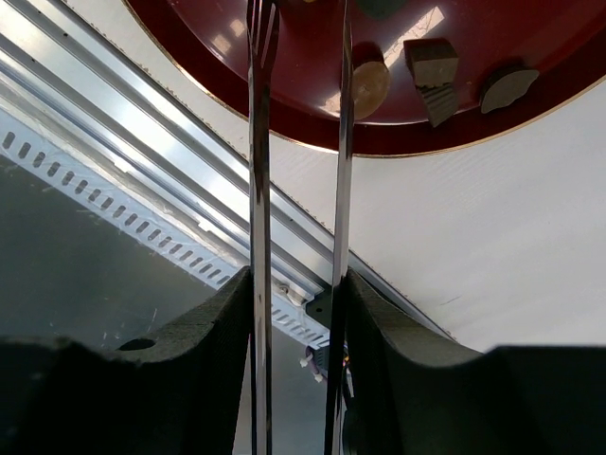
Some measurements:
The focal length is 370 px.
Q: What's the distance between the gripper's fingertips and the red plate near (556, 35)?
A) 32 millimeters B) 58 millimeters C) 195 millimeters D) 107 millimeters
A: C
